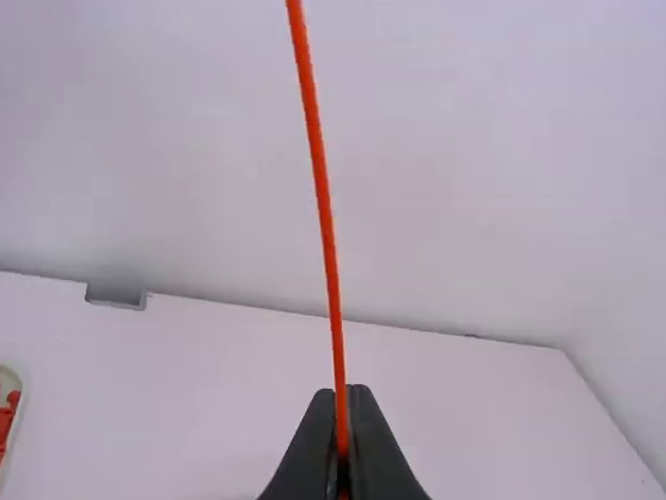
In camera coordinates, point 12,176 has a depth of 471 millimeters.
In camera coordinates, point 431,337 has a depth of 756 millimeters.
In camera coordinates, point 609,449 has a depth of 725 millimeters.
